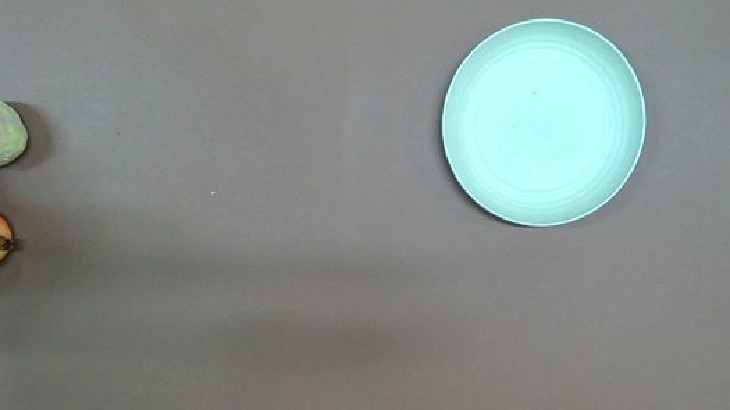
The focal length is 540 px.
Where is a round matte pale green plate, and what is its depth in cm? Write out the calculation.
Position in the image: (544, 104)
Opposite edges: (543, 20), (543, 225)
Size in pixels = 225 - 20 = 205 px
Real size: about 22.3 cm
Depth = focal length * real size / size in pixels = 540 * 22.3 / 205 = 58.7 cm
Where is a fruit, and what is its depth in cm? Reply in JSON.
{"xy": [0, 128], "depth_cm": 58.3}
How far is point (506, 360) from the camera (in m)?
0.646
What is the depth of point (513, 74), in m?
0.600
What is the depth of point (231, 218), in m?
0.635
